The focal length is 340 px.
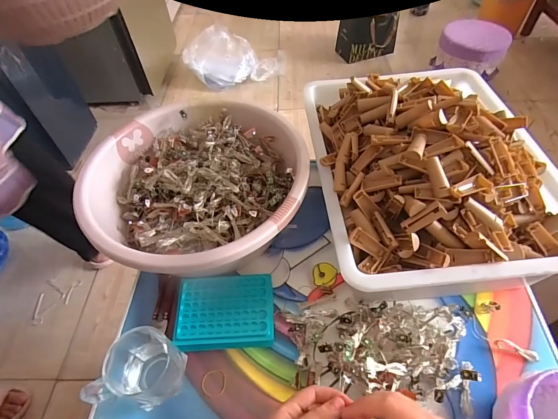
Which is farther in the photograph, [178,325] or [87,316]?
[87,316]

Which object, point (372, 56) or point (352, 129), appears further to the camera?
point (372, 56)

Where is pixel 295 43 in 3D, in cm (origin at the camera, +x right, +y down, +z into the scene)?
(10.0, -100.9, 207.1)

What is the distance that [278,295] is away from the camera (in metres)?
0.503

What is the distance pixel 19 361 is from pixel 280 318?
35.27 inches

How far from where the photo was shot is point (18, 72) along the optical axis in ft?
5.854

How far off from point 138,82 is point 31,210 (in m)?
0.930

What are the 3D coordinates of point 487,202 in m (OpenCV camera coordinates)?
(0.247, -0.009, 0.404)

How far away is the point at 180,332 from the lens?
44.5 cm

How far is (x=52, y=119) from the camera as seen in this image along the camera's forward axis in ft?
4.776

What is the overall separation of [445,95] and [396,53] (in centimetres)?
173.1

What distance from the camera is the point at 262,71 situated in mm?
1795

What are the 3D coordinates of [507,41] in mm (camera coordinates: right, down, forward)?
(964, -710, 1438)

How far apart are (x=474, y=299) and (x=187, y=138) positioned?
0.517 meters

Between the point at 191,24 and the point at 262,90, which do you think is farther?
the point at 191,24

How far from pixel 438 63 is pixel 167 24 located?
4.664ft

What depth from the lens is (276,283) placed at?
0.515 m

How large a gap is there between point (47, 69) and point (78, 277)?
3.677ft

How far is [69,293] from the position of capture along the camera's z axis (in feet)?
3.552

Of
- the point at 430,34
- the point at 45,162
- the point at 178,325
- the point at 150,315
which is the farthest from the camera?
the point at 430,34

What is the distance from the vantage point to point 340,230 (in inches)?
16.82

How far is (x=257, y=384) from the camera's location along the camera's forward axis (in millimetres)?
433

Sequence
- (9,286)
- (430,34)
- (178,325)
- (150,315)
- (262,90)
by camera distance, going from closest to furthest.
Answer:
(178,325)
(150,315)
(9,286)
(262,90)
(430,34)
